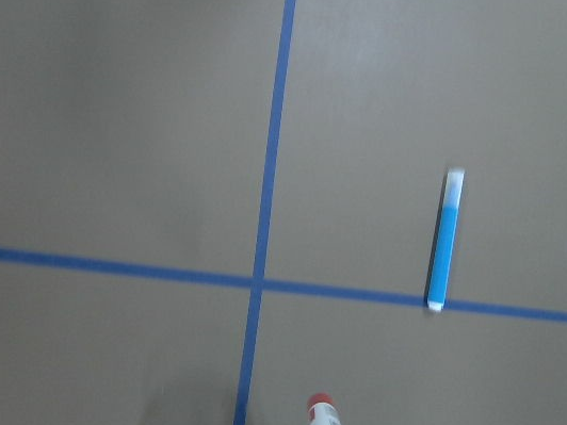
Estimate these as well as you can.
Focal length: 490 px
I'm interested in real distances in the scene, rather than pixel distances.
[request] The point at [22, 94] to the point at [43, 399], how far?
[reply] approximately 24.9 centimetres
[request] Report the depth value at the point at [359, 413].
[reply] approximately 42.9 centimetres
[request] distance from the point at [282, 226] to the point at [359, 413]?
[reply] approximately 17.7 centimetres
[request] Which one is more in the foreground, the point at [282, 226] or the point at [43, 399]?
[reply] the point at [43, 399]
[request] Tell me how far into the scene the point at [550, 263] sits, measured from the camera.
[reply] approximately 51.6 centimetres
[request] Find the depth of the point at [22, 94].
[reply] approximately 42.4 centimetres
